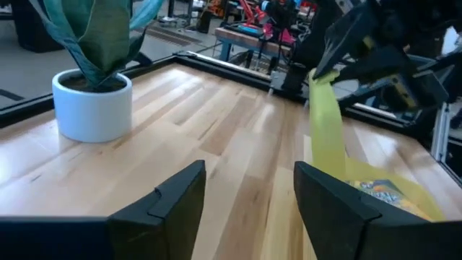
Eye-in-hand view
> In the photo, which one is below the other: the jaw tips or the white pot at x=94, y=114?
the jaw tips
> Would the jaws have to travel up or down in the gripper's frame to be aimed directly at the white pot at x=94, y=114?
down
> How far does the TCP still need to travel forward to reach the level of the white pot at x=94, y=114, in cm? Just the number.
19.3
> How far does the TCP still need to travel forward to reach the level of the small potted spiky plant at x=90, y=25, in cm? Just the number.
16.0
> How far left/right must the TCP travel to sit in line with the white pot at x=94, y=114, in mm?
left 190
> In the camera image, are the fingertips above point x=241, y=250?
yes
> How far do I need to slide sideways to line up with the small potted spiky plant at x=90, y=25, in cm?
left 15.5
